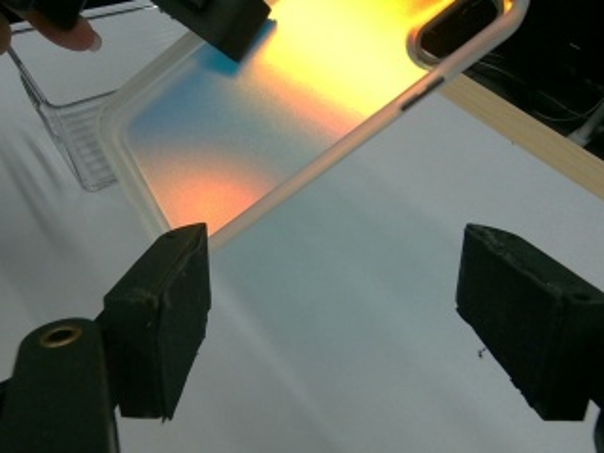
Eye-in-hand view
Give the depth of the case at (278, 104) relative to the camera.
The case at (278, 104) sits about 14.5 centimeters away.

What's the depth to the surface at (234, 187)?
It's 14.5 centimeters away.

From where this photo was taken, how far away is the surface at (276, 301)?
Estimated at 25.6 centimeters.

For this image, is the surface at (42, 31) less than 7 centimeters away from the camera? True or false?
False

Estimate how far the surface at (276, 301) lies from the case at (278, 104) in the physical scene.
Estimated: 14.3 centimeters.

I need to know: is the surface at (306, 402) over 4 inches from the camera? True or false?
True

